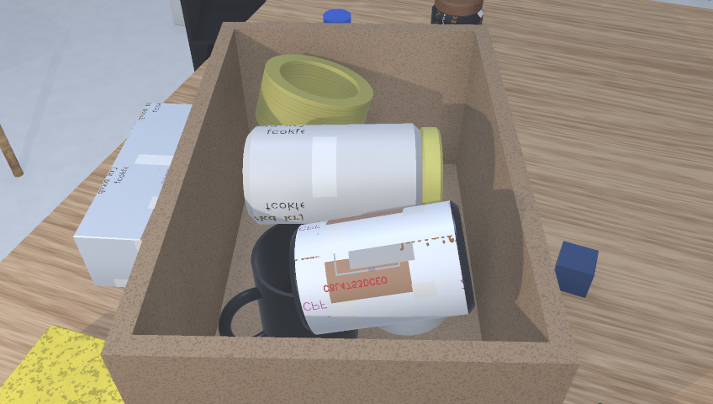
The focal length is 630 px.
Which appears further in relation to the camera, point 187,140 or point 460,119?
point 460,119

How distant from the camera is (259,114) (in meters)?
0.57

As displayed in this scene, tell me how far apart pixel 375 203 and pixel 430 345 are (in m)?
0.14

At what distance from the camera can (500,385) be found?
1.158 feet

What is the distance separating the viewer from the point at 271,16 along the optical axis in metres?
0.99

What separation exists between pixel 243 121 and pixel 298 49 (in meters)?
0.10

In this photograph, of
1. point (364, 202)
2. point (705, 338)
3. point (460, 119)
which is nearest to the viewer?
point (364, 202)

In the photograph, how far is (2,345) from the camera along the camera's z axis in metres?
0.54

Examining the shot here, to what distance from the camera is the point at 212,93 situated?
524 mm

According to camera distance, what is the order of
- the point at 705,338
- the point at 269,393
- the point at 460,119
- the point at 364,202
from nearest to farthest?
the point at 269,393 → the point at 364,202 → the point at 705,338 → the point at 460,119

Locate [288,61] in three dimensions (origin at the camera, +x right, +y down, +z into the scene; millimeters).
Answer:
(-64, -132, 590)

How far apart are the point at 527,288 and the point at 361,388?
0.406ft

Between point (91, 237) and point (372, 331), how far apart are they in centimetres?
25.8

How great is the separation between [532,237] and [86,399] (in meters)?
0.35

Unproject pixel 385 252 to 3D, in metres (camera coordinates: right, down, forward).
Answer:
(0.018, 0.030, 0.379)

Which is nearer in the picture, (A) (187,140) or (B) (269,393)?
(B) (269,393)

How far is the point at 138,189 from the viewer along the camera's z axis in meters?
0.59

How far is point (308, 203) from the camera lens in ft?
1.52

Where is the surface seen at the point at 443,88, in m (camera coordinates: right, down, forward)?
(0.090, -0.117, 0.649)

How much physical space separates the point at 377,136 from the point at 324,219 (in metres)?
0.07

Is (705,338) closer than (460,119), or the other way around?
(705,338)

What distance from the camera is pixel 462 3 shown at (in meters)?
0.71

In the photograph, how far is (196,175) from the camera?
0.48m
